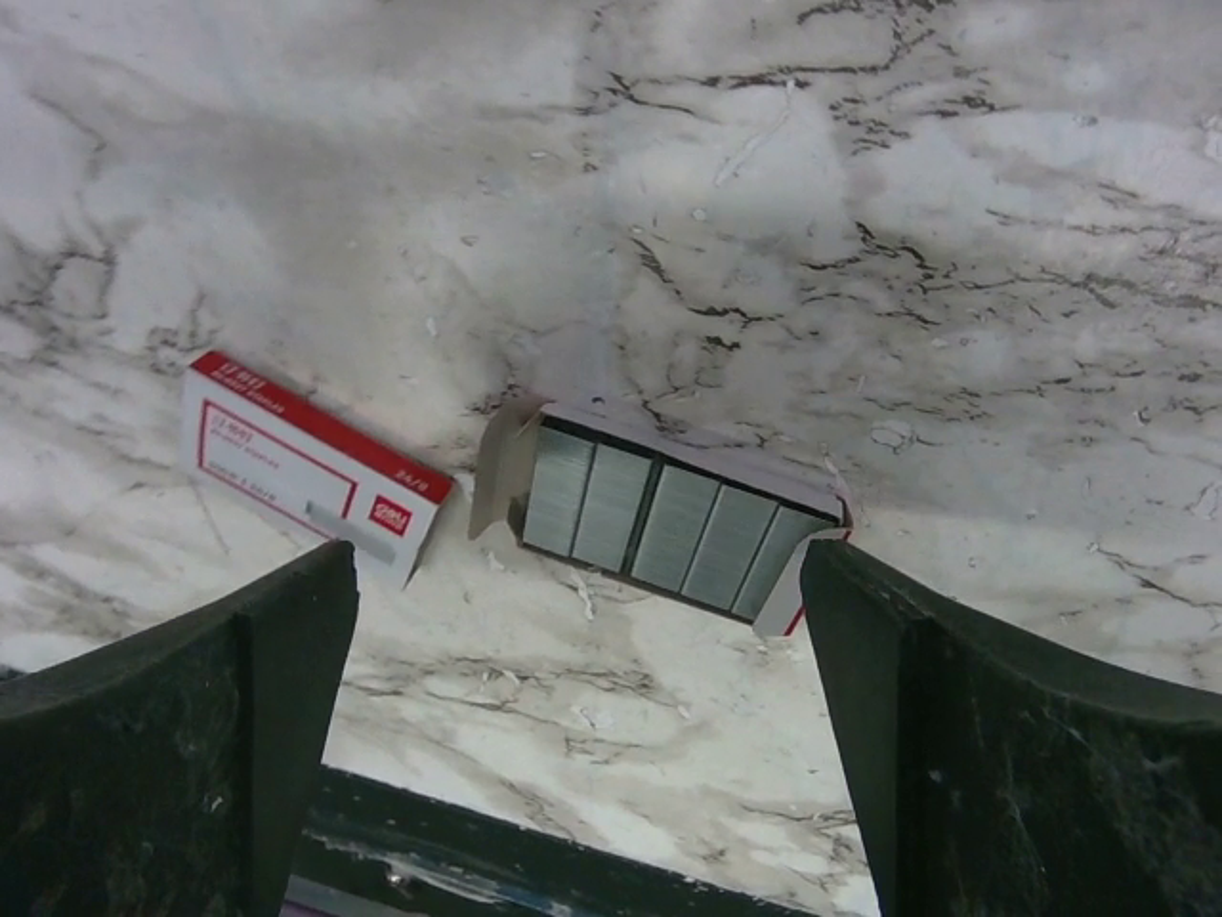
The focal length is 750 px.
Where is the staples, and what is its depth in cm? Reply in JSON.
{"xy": [657, 520], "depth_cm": 16.8}
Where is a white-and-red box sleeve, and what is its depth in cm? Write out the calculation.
Location: (316, 465)
Edges: (182, 403), (429, 537)
Size in pixels = sqrt((429 - 182)^2 + (537 - 403)^2) = 281 px
Physical size: about 6.9 cm
Depth = focal length * physical size / size in pixels = 750 * 6.9 / 281 = 18.4 cm
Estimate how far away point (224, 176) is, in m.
0.155
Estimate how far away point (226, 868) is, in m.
0.096
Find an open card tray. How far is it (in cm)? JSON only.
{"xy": [497, 465], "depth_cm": 17.9}
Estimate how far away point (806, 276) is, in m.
0.135
